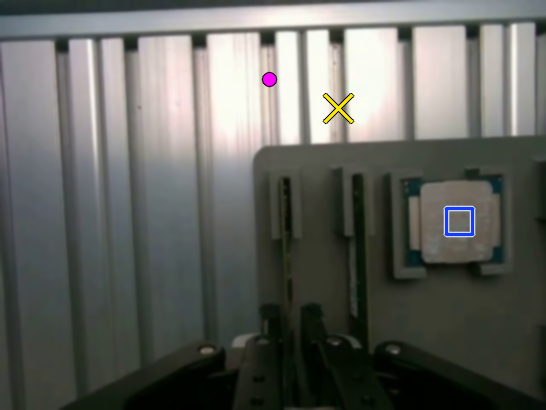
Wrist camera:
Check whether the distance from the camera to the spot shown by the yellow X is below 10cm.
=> no
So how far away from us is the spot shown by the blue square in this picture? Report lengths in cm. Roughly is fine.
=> approximately 17cm
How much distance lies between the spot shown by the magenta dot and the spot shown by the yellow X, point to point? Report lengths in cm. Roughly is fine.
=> approximately 4cm
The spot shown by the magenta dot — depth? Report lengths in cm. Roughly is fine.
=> approximately 20cm
